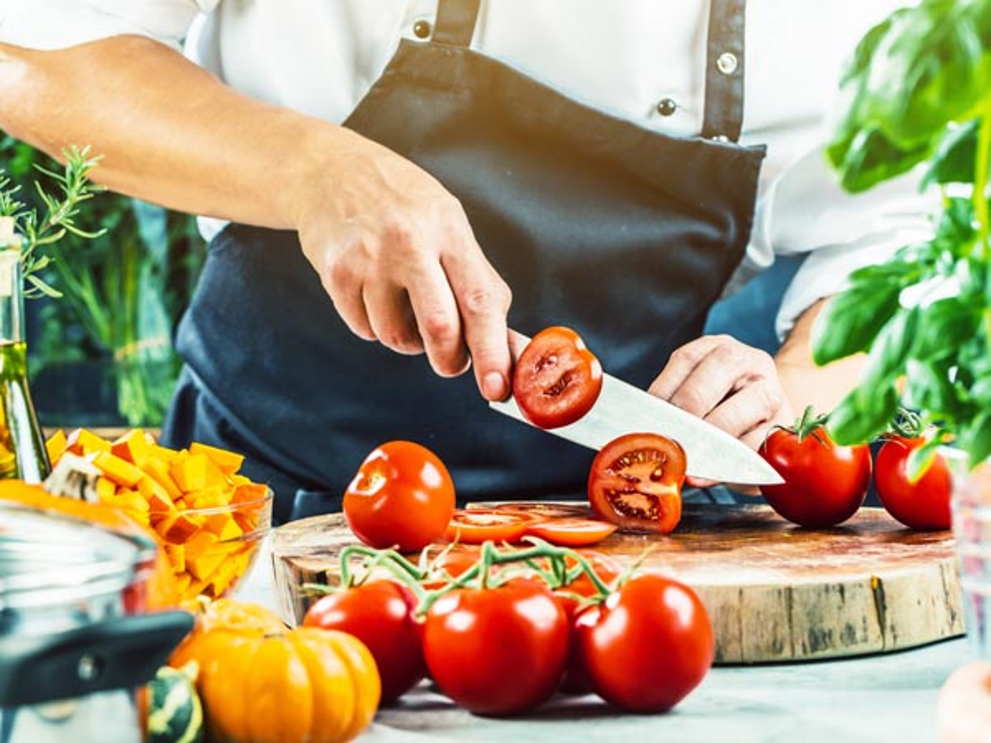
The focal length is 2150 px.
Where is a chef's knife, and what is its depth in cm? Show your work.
Position in the image: (664, 421)
Endpoints: (496, 402), (783, 481)
Size in the image = √((783 - 496)² + (481 - 402)²) = 298 px
True size ≈ 18.9 cm
Distance = focal length × true size / size in the image = 2150 × 18.9 / 298 = 136.4 cm
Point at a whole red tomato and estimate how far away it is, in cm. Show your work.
Position in the image: (497, 646)
Endpoints: (423, 653), (567, 639)
Size in the image = √((567 - 423)² + (653 - 639)²) = 145 px
True size ≈ 6.7 cm
Distance = focal length × true size / size in the image = 2150 × 6.7 / 145 = 99.3 cm
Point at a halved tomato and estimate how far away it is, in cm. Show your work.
Position in the image: (638, 482)
Endpoints: (623, 530), (653, 433)
Size in the image = √((653 - 623)² + (530 - 433)²) = 102 px
True size ≈ 6.3 cm
Distance = focal length × true size / size in the image = 2150 × 6.3 / 102 = 132.8 cm
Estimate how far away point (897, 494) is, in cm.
131.2
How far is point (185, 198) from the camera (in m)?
1.481
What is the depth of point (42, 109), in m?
1.486
